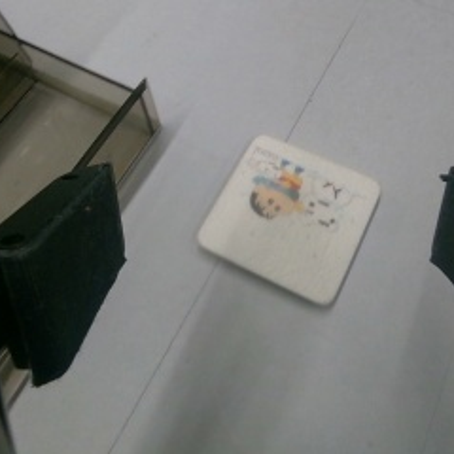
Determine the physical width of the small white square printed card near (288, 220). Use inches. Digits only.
2.2

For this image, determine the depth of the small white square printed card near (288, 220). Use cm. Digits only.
16.0

